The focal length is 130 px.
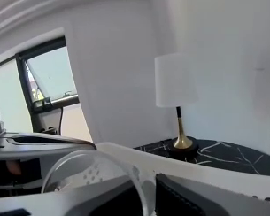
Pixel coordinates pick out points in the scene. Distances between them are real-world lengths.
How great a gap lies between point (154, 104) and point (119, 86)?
48.7 cm

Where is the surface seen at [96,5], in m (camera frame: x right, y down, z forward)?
(-0.489, -1.191, 1.351)

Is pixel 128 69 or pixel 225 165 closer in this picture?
pixel 225 165

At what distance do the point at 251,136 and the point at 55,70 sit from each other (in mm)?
2319

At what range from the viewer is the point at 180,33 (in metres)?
0.837

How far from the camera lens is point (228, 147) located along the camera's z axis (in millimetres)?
442

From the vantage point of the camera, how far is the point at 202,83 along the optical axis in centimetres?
71.8

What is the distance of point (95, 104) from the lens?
5.366 feet

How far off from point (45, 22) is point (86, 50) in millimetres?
662

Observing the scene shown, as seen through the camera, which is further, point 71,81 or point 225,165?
point 71,81

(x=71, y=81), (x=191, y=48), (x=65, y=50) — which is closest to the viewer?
(x=191, y=48)

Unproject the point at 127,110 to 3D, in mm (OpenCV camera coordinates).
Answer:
(-100, 27, 1671)

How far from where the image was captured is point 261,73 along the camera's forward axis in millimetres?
312

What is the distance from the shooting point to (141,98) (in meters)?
1.642

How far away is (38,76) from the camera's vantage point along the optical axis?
6.238 ft

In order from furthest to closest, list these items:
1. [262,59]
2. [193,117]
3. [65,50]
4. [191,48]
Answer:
[65,50] > [193,117] > [191,48] > [262,59]

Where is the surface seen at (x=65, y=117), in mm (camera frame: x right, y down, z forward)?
(-979, 126, 1801)

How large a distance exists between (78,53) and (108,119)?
876 mm

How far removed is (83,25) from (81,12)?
17.4cm

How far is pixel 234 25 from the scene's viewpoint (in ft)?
1.210

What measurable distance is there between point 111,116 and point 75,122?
0.568 metres

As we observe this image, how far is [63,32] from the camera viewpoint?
1519 millimetres

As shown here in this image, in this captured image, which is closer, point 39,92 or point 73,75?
point 73,75
